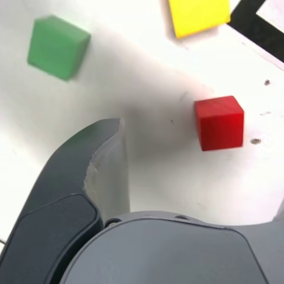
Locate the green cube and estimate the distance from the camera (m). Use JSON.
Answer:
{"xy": [58, 46], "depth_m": 0.190}

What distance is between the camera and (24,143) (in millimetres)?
298

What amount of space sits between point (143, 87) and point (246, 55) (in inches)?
4.06

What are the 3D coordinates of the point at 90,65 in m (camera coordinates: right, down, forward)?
(-0.054, -0.081, 0.239)

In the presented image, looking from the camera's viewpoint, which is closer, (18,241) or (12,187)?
(18,241)

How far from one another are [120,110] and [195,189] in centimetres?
15.5

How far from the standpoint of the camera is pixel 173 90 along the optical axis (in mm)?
251

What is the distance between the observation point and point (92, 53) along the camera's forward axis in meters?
0.231

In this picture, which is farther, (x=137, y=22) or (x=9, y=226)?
(x=9, y=226)

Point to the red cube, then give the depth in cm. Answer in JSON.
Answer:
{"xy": [219, 123], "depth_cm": 22.5}

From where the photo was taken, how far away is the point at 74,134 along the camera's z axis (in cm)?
28.5

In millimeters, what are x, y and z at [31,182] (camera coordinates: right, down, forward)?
(-168, 62, 337)

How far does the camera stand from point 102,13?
212 millimetres

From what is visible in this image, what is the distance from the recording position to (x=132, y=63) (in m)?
0.236

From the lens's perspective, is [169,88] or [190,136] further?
[190,136]

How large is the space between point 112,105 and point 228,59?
128mm

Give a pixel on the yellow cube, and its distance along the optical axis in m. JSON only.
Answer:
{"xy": [198, 17], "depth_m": 0.177}

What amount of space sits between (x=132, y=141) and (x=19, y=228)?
0.743 feet

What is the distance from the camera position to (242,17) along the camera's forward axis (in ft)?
0.693

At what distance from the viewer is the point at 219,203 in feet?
1.114
